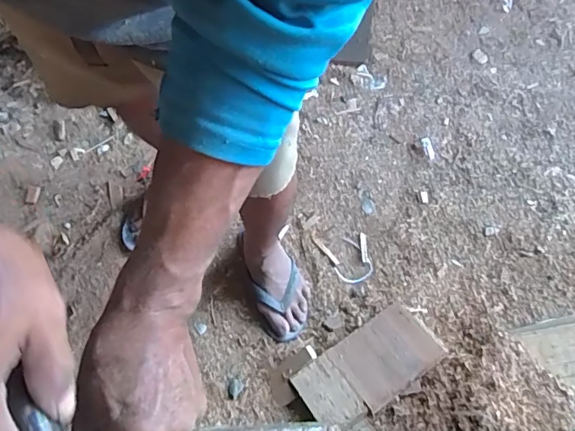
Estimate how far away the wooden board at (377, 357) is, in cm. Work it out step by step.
Endpoints: (311, 414), (430, 330)
True span ≈ 27.8 cm
Span in the image = √((430 - 311)² + (414 - 330)²) = 146 px
Focal length ≈ 500 px
Depth = focal length · true span / span in the image = 500 · 27.8 / 146 = 95.2 cm
